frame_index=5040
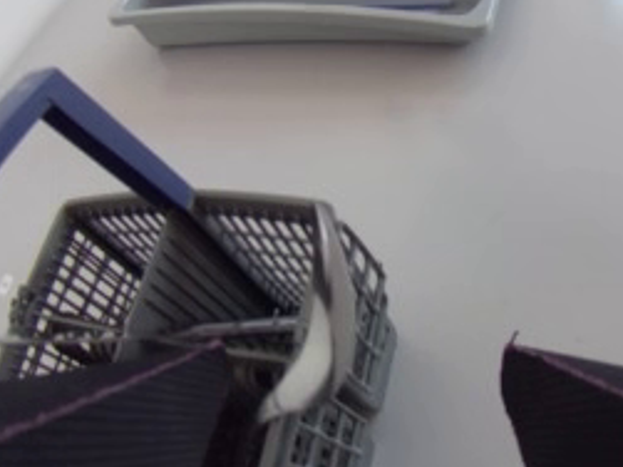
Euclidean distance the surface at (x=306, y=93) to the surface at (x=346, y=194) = 4.2 inches.
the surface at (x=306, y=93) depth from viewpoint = 16.5 inches.
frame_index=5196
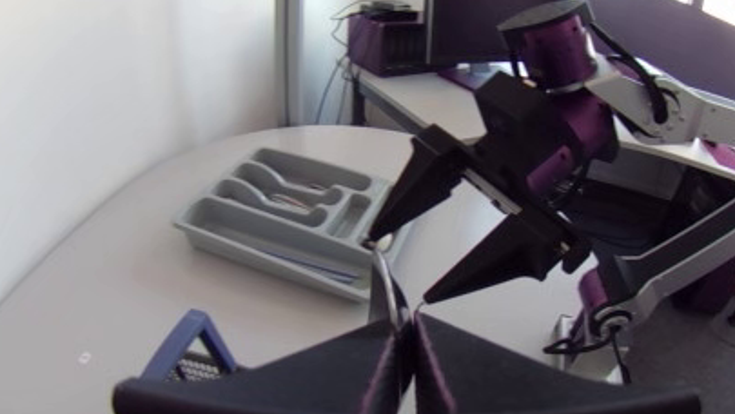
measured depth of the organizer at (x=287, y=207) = 28.4 inches.
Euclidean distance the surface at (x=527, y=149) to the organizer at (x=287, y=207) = 21.2 inches.
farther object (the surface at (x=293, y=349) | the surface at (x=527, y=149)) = The surface at (x=293, y=349).
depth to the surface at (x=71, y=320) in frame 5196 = 20.1 inches.
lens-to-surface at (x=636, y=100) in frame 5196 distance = 9.8 inches.
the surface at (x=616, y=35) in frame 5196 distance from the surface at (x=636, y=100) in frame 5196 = 60.8 inches.
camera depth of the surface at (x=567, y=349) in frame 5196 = 17.6 inches.
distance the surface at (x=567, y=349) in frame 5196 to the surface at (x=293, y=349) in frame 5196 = 13.8 inches.
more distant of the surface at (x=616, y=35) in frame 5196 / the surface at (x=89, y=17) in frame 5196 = The surface at (x=616, y=35) in frame 5196.
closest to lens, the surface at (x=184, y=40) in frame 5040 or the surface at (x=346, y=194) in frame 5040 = The surface at (x=346, y=194) in frame 5040.
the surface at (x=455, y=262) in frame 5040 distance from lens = 12.0 inches.
